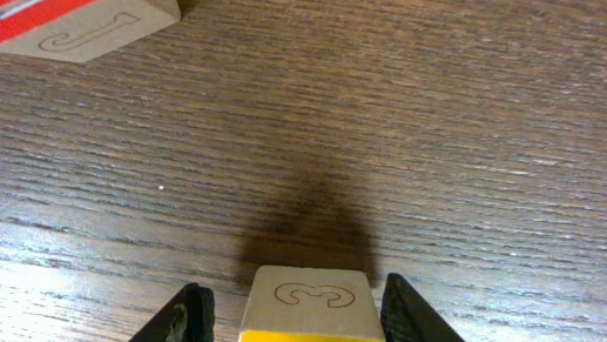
Q: In this picture, how far from the camera is the spot at (316, 13)?
A: about 96 mm
Q: Depth to the spot at (260, 135), please.
A: about 101 mm
Q: distance the spot at (314, 114) and the spot at (18, 302)
A: about 106 mm
